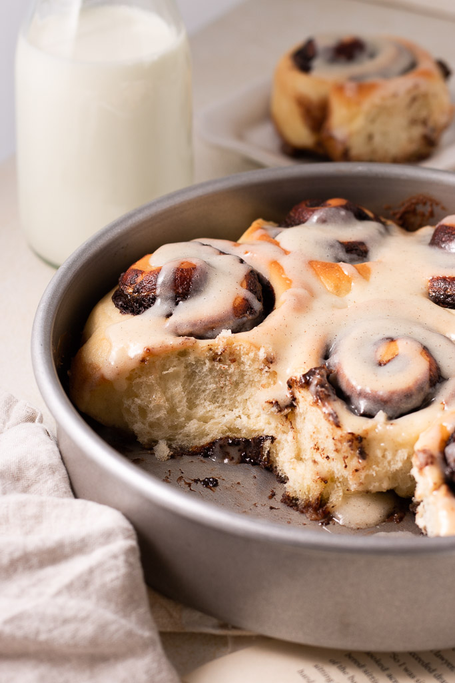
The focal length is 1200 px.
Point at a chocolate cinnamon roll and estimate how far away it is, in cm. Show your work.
Location: (193, 289)
Endpoints: (119, 281), (262, 299)
Apparent size = √((262 - 119)² + (299 - 281)²) = 144 px
Physical size ≈ 6.0 cm
Distance from the camera = focal length · physical size / apparent size = 1200 · 6.0 / 144 = 50.0 cm
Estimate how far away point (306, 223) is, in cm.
54.2
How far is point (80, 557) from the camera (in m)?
0.428
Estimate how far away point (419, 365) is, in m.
0.463
